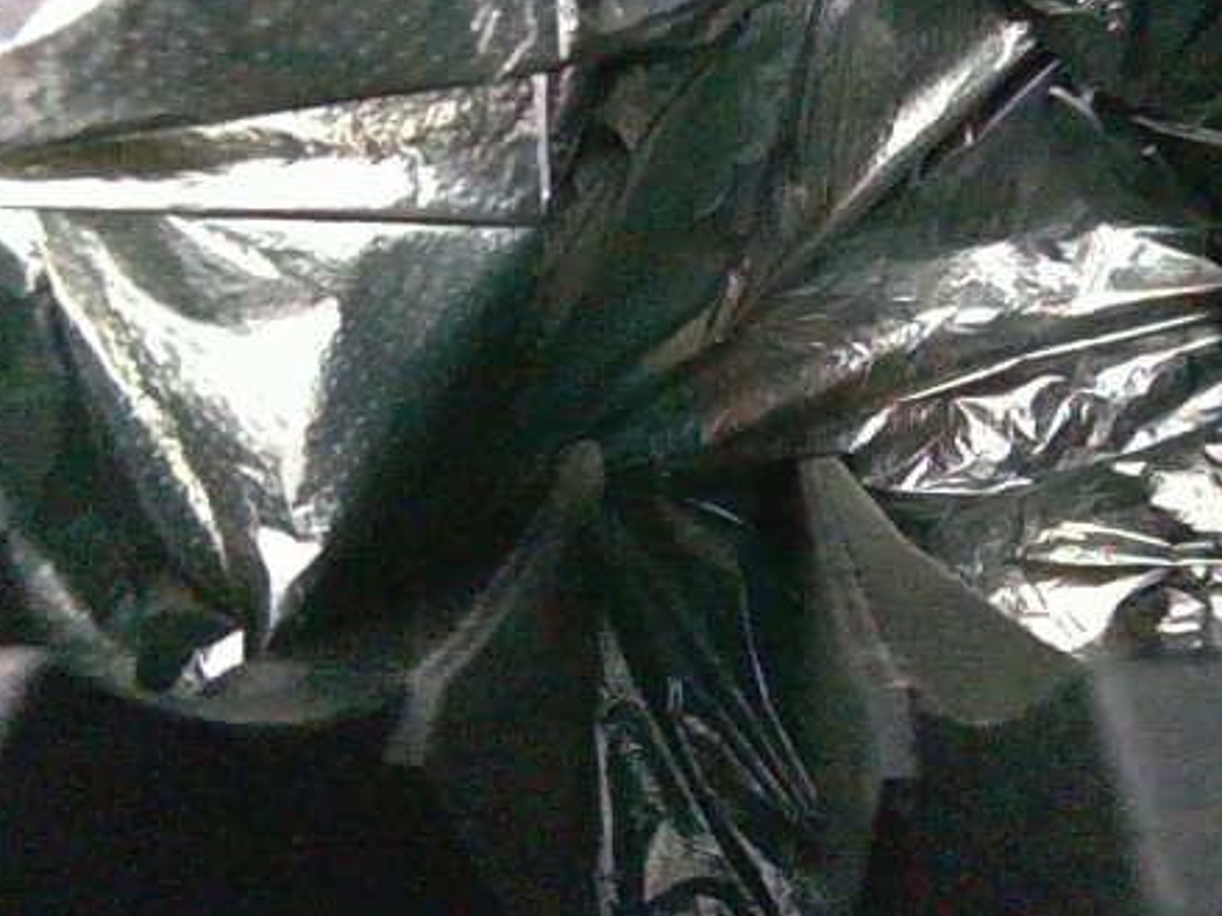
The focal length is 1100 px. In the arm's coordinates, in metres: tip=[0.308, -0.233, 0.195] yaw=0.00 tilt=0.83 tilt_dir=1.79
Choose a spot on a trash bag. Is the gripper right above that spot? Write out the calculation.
Trash bag: pixel (691, 215)
Going straight down, the gripper lands at: (697, 472)
Offset right in the image ≈ 0.008 m
Offset up in the image ≈ 0.034 m
Image right, in the arm's axes = (cos(yaw), sin(yaw)) = (cos(0.00), sin(0.00)) = (1.000, 0.000)
Image up, in the arm's axes = (-sin(yaw), cos(yaw)) = (0.000, 1.000)
Move = offset right × image right + offset up × image up = 0.008 × (1.000, 0.000) + 0.034 × (0.000, 1.000) = (0.008, 0.034) m
New position = tip + move = (0.308, -0.233) + (0.008, 0.034) = (0.316, -0.199) m
Distance to move = √(0.008² + 0.034²) = 0.035 m
Lined up (within 0.02 m)? 0.035 ≥ 0.02, so no
